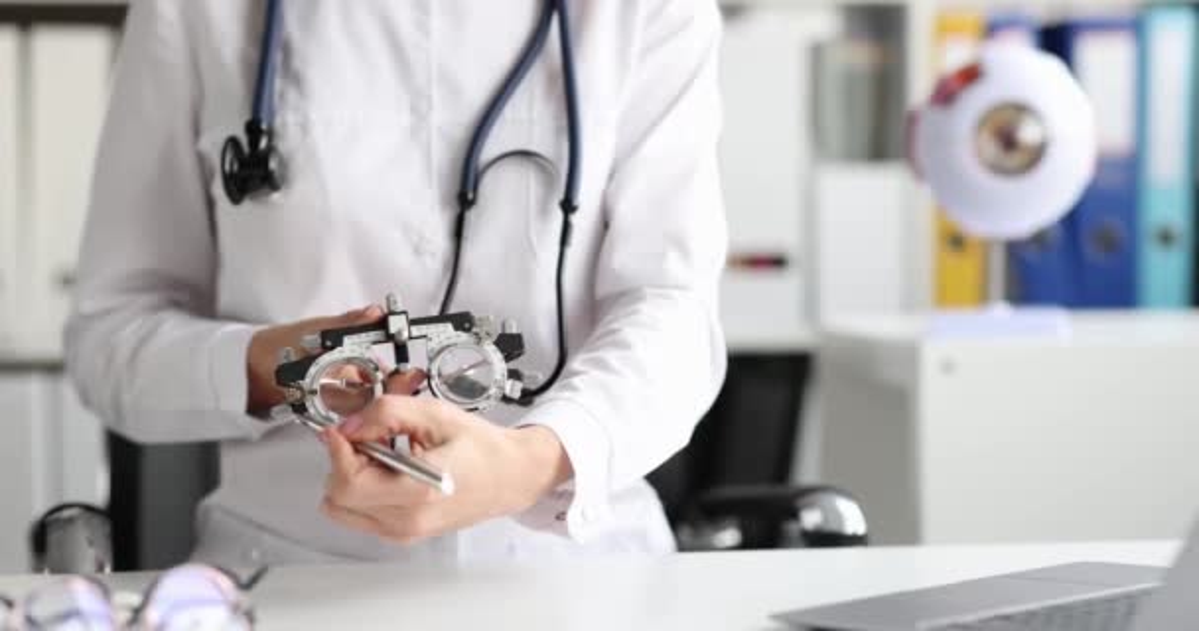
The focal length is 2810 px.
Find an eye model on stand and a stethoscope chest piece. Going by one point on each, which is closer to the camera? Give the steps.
Eye model on stand: at (1006, 154), depth ≈ 247.5 cm
Stethoscope chest piece: at (251, 166), depth ≈ 178.5 cm
Depths: 178.5 < 247.5
Closer: stethoscope chest piece
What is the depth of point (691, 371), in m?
1.762
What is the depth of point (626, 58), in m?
1.836
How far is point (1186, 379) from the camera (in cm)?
238.2
